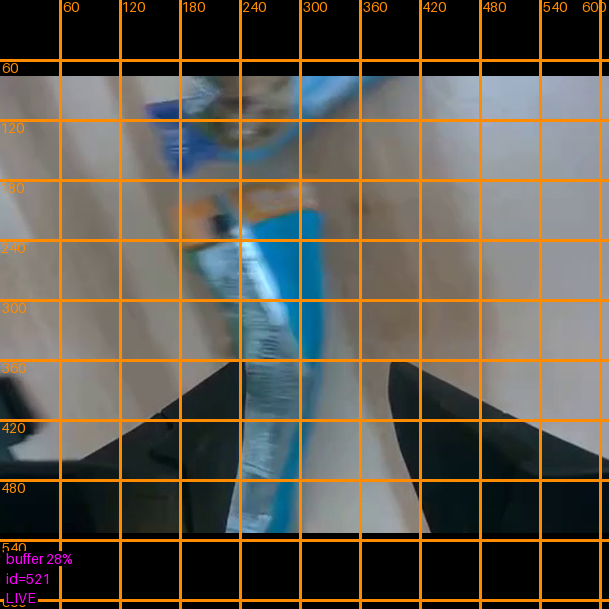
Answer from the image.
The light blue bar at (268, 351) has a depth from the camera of 9.9 centimeters.
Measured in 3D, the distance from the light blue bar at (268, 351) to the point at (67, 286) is 7.1 centimeters.
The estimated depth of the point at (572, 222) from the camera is 10.5 centimeters.
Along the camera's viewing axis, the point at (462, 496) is 7.3 centimeters out.
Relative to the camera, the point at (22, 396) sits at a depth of 13.7 centimeters.
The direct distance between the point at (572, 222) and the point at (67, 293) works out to 14.2 centimeters.
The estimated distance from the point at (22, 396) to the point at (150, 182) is 9.0 centimeters.
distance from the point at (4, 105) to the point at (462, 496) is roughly 14.6 centimeters
